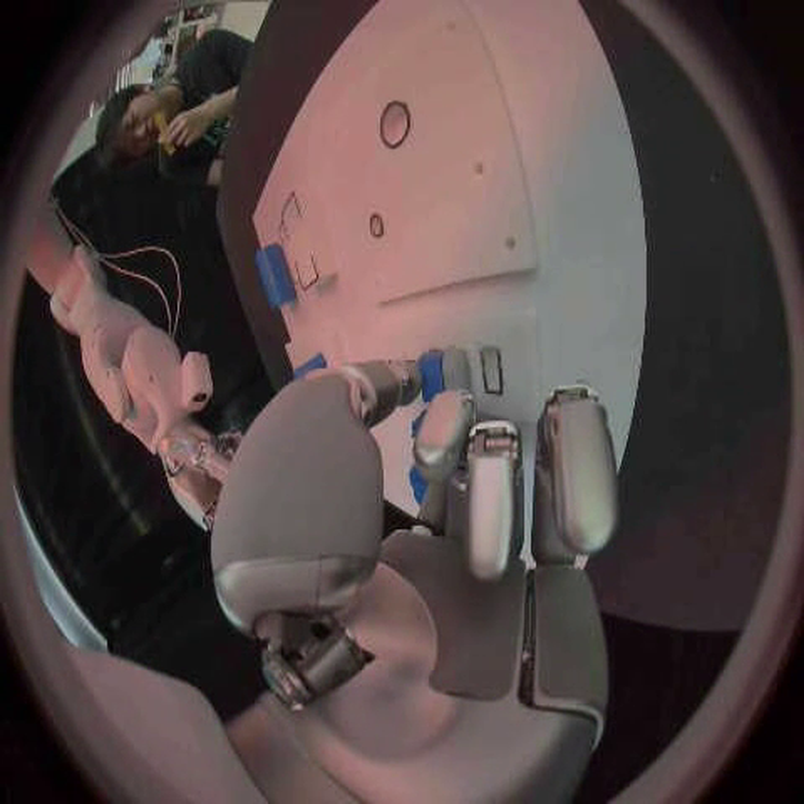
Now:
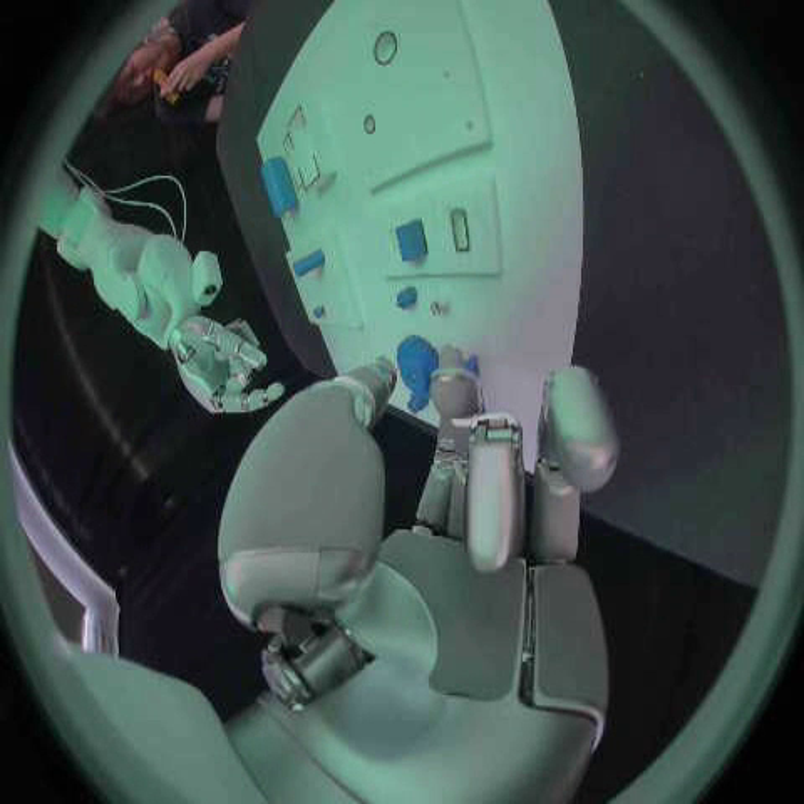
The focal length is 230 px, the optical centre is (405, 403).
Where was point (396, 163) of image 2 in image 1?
[410, 277]
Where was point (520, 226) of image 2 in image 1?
[565, 372]
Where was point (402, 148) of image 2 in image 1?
[419, 259]
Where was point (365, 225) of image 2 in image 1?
[373, 341]
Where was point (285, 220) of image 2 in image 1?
[284, 311]
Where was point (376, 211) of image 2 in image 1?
[385, 329]
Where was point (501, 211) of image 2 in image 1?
[544, 354]
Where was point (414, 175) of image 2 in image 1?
[434, 295]
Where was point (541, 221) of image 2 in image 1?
[592, 368]
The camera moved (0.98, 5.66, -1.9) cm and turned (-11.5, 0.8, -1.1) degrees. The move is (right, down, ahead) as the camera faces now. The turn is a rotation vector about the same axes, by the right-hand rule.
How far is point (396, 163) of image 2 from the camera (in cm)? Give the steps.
In image 1: (410, 277)
Lens distortion: too large to triangulate
Depth ≈ 13.4 cm
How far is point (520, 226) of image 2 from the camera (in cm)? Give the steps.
In image 1: (565, 372)
Lens distortion: too large to triangulate
Depth ≈ 11.6 cm
